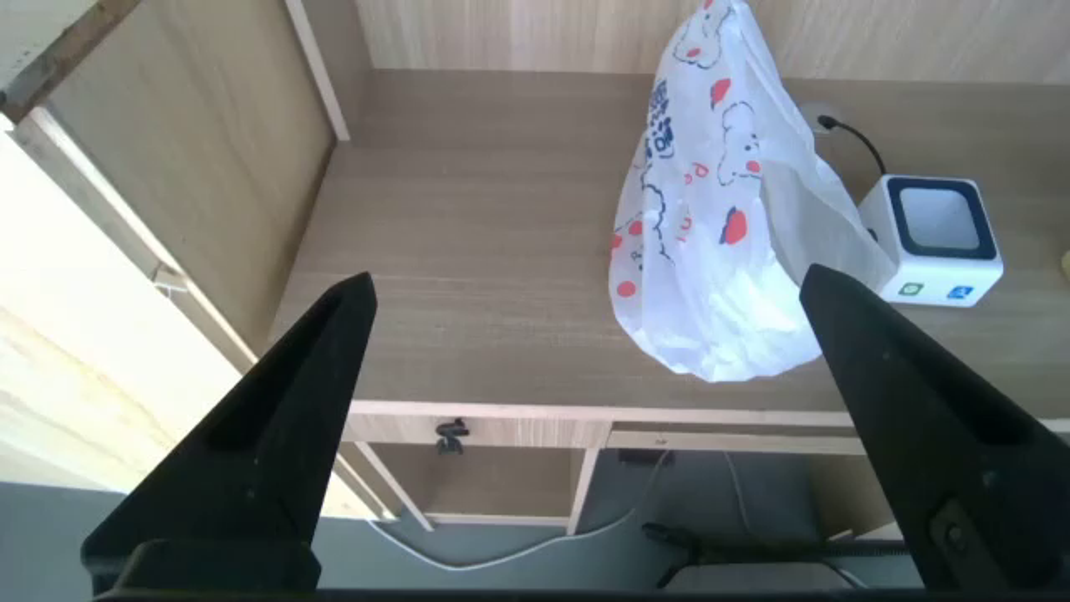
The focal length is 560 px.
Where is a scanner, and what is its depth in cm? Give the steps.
Position in the image: (937, 234)
Edge pixels: (916, 178), (950, 307)
Apparent size = √((950 - 916)² + (307 - 178)²) = 133 px
Physical size ≈ 12.7 cm
Distance from the camera = focal length · physical size / apparent size = 560 · 12.7 / 133 = 53.5 cm
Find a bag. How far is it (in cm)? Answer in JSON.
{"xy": [719, 218], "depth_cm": 42.7}
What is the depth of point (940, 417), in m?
0.083
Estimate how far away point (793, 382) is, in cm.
48.4
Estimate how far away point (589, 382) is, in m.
0.481
